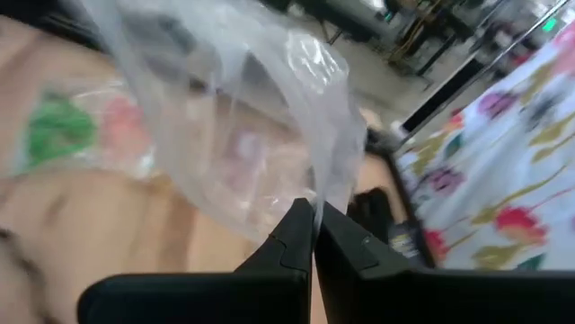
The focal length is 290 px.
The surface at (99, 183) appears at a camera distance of 33.0 cm.
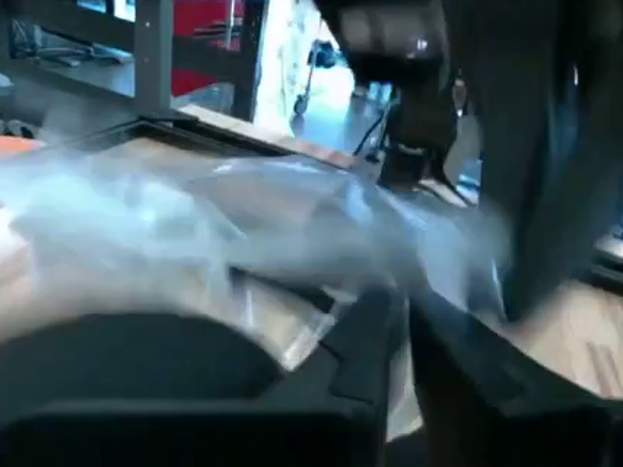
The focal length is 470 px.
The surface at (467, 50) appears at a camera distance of 11.6 cm.
